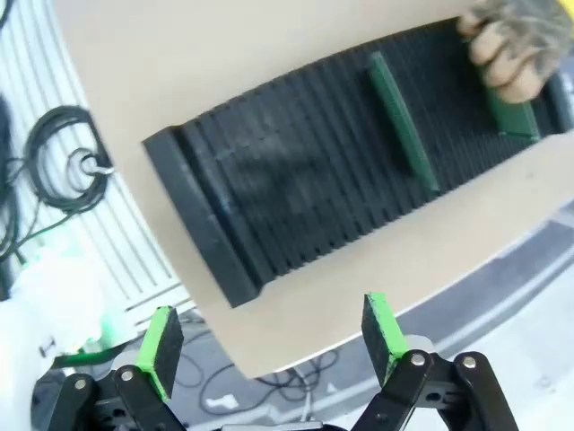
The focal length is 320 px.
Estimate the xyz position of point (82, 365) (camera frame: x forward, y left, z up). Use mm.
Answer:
(422, 336, -232)

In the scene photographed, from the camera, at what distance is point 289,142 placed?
0.975ft

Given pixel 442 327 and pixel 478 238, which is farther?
pixel 442 327

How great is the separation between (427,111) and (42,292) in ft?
1.759

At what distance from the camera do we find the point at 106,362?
48.2cm

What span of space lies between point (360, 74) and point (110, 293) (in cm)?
47.9

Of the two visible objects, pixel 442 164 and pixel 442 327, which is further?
pixel 442 327

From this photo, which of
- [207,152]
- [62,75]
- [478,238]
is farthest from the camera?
[62,75]

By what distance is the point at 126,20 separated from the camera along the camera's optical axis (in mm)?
275

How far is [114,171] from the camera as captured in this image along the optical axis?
17.38 inches

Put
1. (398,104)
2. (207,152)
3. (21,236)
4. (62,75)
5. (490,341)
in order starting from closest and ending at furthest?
(398,104), (207,152), (62,75), (21,236), (490,341)

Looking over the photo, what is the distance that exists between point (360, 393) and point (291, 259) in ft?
4.845

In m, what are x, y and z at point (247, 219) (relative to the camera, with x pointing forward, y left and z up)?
(0.308, 0.039, 0.004)

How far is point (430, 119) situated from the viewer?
0.992 feet

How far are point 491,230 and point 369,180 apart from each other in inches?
7.40

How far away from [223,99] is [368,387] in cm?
154.7

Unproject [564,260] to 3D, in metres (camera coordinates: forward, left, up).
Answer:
(1.391, -1.608, -0.216)

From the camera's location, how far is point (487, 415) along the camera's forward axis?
0.213ft

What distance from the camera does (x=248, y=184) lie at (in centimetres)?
30.1

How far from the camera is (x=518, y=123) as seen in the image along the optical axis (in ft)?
0.880

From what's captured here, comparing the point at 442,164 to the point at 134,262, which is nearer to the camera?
the point at 442,164

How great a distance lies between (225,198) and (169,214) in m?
0.071

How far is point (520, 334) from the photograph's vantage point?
1.236m
